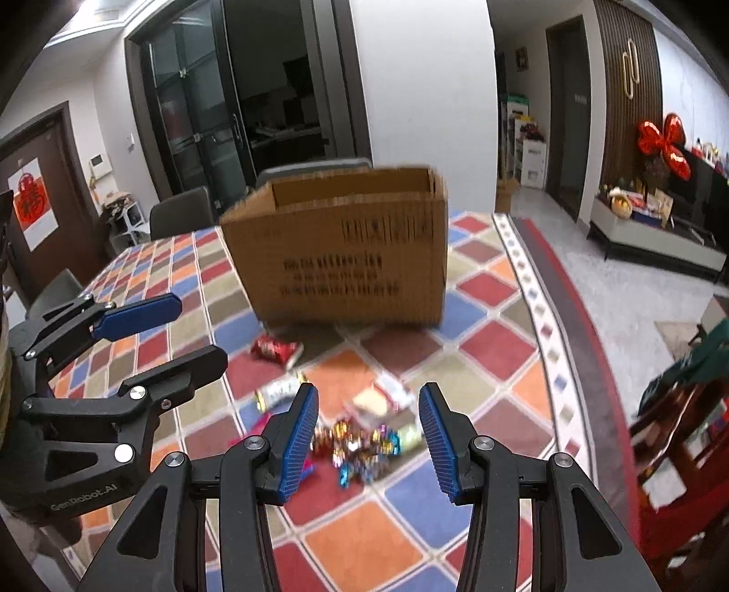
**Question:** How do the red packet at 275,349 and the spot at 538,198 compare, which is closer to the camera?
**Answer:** The red packet at 275,349.

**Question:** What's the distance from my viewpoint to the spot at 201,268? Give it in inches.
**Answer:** 20.6 inches.

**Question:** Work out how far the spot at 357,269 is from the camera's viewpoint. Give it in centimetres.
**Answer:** 27.4 centimetres.

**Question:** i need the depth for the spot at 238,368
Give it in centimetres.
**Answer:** 30.5 centimetres.

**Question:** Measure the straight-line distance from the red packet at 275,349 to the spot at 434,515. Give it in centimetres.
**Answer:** 22.9 centimetres.

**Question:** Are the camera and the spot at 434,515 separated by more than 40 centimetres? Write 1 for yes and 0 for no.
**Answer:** 0

